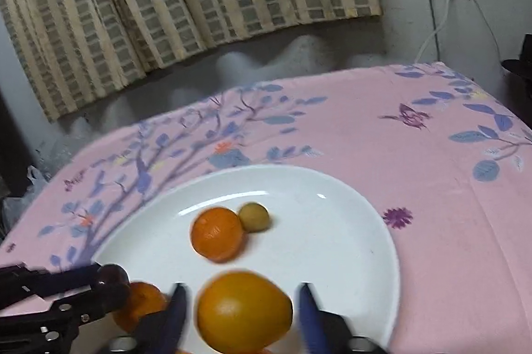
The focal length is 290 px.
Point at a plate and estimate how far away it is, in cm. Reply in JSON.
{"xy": [327, 235], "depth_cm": 21.8}
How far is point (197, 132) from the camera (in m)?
0.47
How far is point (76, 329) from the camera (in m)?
0.13
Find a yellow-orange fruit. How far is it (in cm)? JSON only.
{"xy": [244, 313], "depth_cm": 10.5}
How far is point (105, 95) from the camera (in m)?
0.88
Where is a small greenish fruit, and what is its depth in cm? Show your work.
Location: (254, 218)
Endpoints: (248, 202), (261, 232)
Span in the image = √((261 − 248)² + (232 − 202)²) = 33 px
True span ≈ 2.8 cm
Depth = focal length × true span ÷ span in the image = 290 × 2.8 ÷ 33 = 24.6 cm
